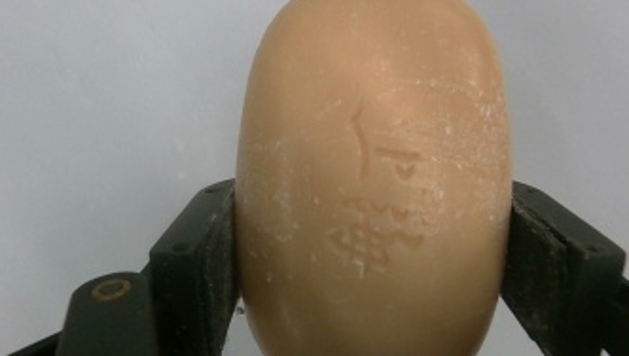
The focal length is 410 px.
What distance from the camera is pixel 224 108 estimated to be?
0.523ft

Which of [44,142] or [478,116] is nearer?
[478,116]

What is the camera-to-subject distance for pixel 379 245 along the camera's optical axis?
64 millimetres

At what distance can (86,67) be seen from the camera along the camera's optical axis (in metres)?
0.16

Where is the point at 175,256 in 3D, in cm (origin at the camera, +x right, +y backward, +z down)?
(-2.2, -6.4, 1.2)

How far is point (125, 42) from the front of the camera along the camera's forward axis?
0.16m

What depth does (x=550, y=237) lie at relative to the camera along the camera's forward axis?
6.8 centimetres

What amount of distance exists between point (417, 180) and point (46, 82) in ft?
0.51

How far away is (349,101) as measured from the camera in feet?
0.21

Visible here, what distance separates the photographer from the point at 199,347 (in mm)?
68

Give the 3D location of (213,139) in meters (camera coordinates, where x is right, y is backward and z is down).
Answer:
(-0.038, -0.159, -0.015)

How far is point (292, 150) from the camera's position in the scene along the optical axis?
0.215 ft

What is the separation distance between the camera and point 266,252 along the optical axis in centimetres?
7.1

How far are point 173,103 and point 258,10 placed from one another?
48mm

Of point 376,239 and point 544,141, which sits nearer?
point 376,239

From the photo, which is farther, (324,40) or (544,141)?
(544,141)

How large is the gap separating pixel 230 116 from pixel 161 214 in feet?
0.15

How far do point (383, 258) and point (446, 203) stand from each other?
13 mm

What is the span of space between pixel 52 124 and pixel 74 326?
12.8cm

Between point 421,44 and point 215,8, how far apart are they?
11.8 centimetres

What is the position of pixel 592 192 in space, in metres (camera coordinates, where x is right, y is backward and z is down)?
(0.111, -0.159, 0.006)
